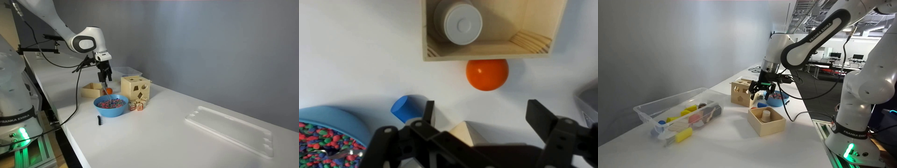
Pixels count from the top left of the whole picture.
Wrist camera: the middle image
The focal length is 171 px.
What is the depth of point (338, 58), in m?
0.204
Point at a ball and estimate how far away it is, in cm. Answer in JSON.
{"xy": [486, 75], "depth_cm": 19.5}
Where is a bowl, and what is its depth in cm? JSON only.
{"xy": [343, 119], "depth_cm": 20.8}
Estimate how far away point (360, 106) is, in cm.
23.9
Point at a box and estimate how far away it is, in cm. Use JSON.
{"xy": [497, 48], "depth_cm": 18.5}
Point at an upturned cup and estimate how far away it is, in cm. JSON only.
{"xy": [463, 24], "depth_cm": 15.3}
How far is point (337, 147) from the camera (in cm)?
21.7
